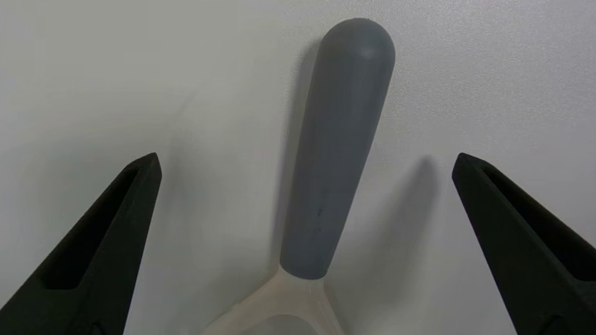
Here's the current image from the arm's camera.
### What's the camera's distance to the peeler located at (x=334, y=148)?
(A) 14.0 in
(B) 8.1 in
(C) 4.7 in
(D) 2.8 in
C

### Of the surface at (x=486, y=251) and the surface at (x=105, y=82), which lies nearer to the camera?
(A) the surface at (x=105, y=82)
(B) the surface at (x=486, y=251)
B

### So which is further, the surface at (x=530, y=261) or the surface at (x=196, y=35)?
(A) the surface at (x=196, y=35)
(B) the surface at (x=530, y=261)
A

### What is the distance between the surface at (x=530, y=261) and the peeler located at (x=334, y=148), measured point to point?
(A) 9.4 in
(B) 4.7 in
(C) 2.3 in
C

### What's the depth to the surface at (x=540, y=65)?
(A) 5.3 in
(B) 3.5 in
A

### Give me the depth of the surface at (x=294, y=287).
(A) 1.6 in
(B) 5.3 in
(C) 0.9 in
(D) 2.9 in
B

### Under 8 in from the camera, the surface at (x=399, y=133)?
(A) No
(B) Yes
B

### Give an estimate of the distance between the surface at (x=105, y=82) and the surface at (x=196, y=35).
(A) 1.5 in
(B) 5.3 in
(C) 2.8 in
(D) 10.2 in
A

